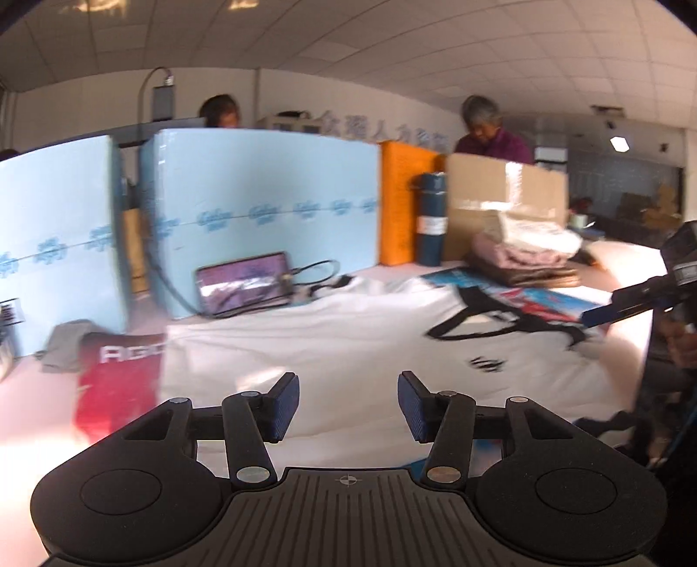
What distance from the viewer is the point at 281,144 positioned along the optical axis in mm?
494

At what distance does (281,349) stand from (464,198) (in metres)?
0.649

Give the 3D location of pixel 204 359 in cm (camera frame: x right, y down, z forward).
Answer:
(-15.4, 6.2, 31.4)

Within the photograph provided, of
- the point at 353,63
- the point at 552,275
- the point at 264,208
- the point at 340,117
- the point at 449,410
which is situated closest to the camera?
the point at 449,410

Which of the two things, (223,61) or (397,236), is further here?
(223,61)

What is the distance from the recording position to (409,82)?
160.81 inches

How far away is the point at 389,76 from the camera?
12.678ft

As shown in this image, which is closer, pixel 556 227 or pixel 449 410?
pixel 449 410

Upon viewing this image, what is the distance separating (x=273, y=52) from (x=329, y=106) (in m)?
1.311

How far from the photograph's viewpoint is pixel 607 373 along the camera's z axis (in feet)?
0.912

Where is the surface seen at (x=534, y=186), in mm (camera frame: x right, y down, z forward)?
(524, -326, 783)

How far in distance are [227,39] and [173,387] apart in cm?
380.5

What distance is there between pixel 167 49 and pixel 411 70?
10.301 feet

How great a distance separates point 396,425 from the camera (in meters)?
0.237

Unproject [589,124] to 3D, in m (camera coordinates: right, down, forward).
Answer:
(4.260, -3.142, 4.004)

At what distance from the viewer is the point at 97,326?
1.130 feet

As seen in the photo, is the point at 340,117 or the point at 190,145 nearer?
the point at 190,145

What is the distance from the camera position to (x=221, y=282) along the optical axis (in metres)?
0.463

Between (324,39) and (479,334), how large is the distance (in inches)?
148.32

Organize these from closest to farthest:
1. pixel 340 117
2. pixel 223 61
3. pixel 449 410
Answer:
pixel 449 410
pixel 223 61
pixel 340 117

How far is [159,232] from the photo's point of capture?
1.282 feet

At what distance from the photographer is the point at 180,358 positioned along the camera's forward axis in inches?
12.42

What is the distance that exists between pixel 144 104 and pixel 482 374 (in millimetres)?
4351
